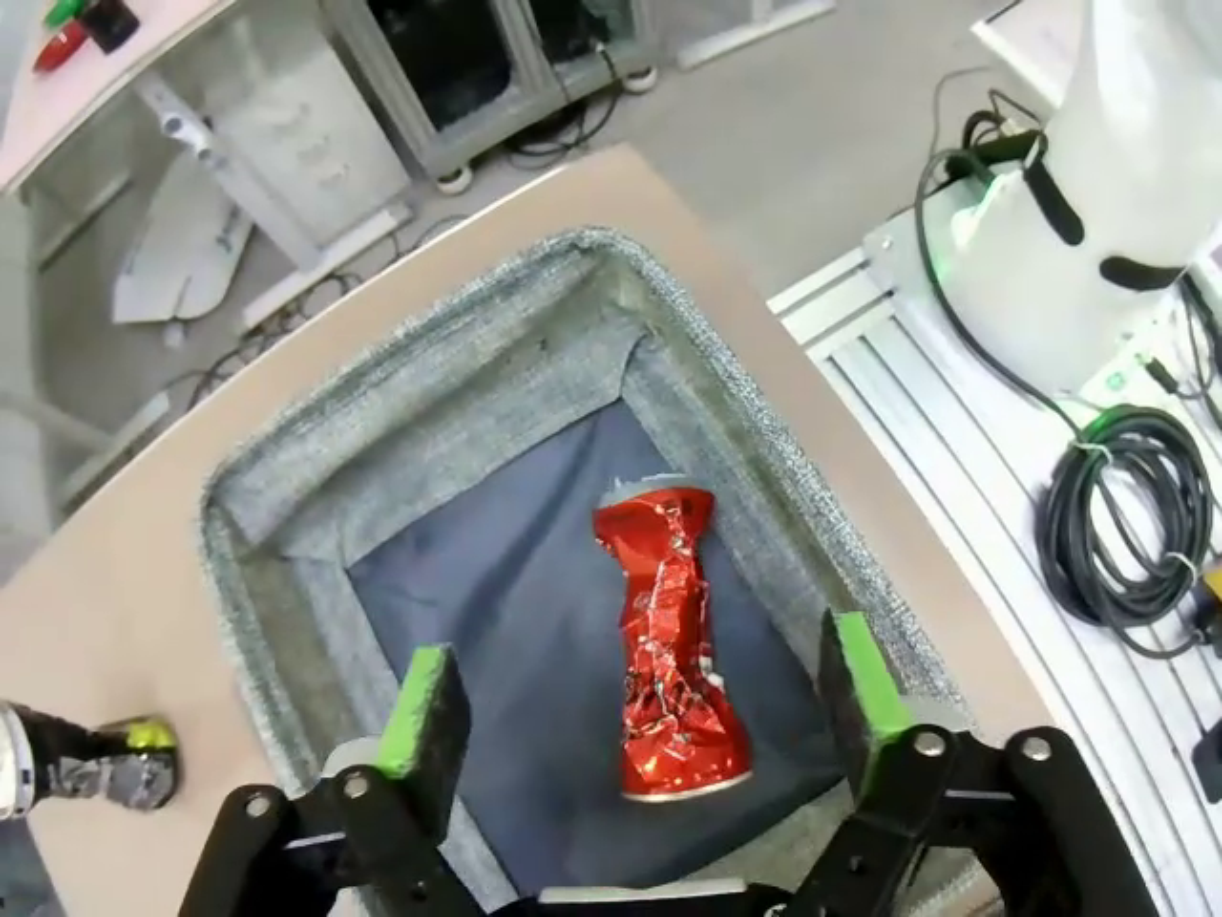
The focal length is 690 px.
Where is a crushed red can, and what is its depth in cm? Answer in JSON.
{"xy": [684, 746], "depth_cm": 23.6}
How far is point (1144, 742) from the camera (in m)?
0.36
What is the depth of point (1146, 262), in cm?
28.2
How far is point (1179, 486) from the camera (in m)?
0.39
